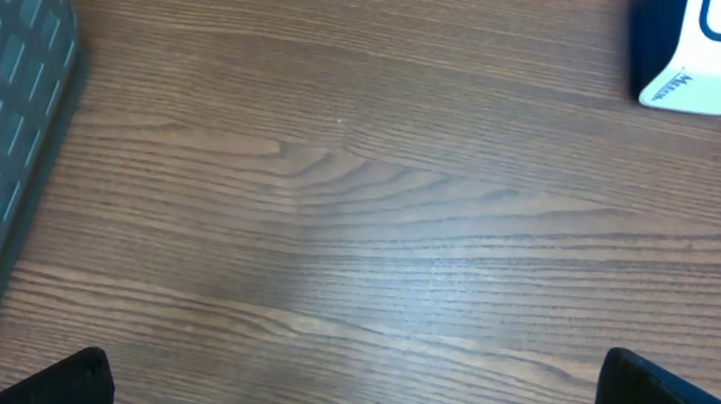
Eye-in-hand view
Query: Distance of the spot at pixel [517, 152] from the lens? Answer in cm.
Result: 36.9 centimeters.
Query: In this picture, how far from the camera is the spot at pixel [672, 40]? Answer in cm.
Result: 34.6 centimeters.
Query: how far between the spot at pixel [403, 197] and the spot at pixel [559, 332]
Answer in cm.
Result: 15.1 centimeters.
